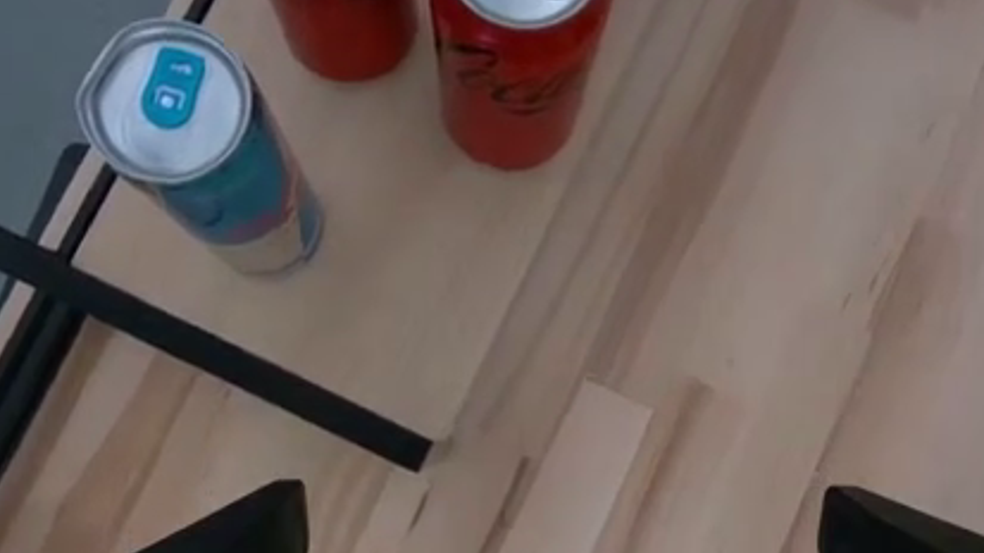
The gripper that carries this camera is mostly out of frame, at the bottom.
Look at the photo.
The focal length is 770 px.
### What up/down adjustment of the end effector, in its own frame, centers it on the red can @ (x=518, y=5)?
Move 89 millimetres up.

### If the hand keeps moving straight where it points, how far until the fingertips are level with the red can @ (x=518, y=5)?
About 184 millimetres, forward only.

